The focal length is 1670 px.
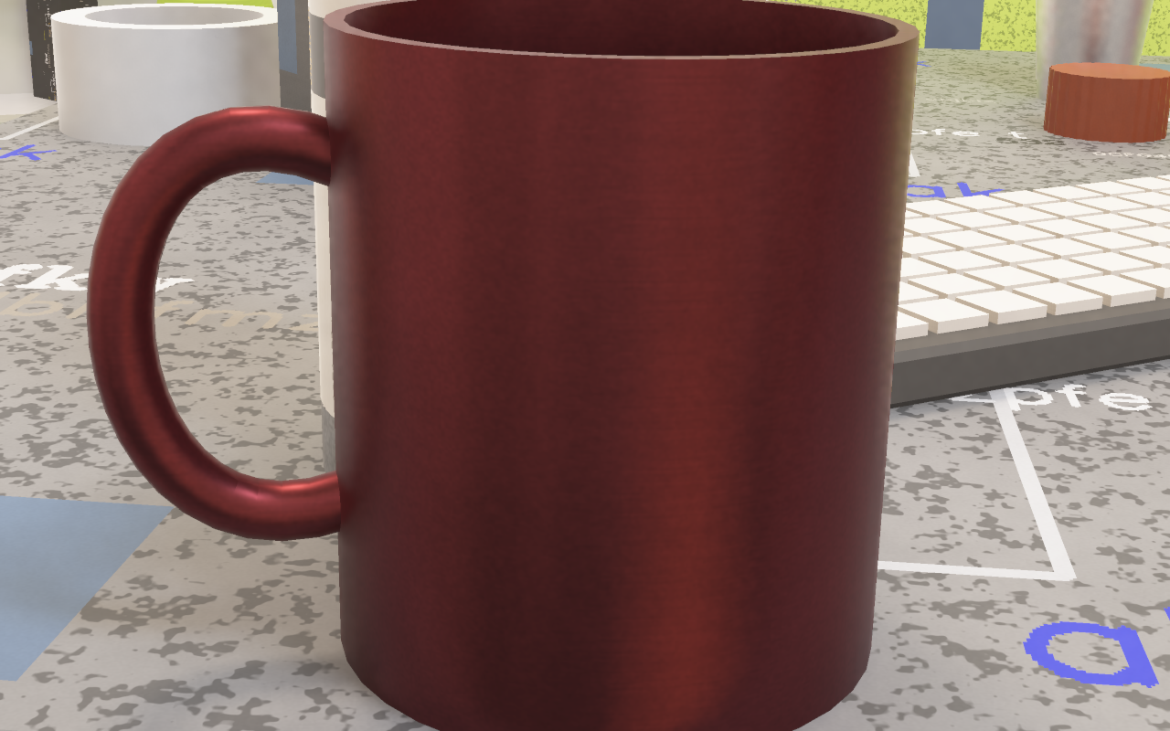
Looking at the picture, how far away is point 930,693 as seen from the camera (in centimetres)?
26.4

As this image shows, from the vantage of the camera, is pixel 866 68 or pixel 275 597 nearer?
pixel 866 68

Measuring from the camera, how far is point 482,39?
0.289m

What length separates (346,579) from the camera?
0.264 metres

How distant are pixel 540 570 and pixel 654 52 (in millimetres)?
106

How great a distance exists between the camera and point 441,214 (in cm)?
22.5

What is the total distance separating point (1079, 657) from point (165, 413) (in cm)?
15.3

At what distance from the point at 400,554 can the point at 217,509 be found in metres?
0.034

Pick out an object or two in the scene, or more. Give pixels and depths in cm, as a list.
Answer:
- mug [572,351]: 22.4 cm
- cap [1108,102]: 74.0 cm

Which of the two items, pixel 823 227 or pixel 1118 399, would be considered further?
pixel 1118 399

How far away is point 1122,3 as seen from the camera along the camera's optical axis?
82.3 centimetres

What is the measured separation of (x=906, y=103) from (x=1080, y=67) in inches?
22.45

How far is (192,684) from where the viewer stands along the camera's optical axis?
26.2cm

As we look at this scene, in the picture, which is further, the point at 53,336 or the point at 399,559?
the point at 53,336

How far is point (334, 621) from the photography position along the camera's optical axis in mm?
283

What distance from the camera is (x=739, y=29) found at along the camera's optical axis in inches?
11.40

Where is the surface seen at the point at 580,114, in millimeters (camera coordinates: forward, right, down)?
(214, -1, -32)

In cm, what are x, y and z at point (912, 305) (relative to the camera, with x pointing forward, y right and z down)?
(41.7, 8.2, -1.5)
